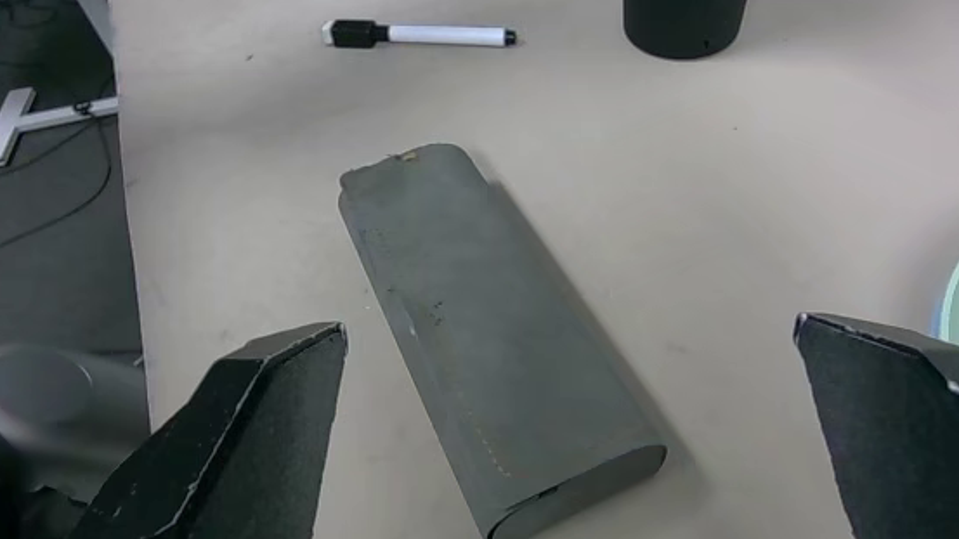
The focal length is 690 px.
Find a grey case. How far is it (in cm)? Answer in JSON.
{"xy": [545, 434], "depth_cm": 19.3}
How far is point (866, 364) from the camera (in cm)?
8.6
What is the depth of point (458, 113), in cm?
33.3
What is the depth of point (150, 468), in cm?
6.3
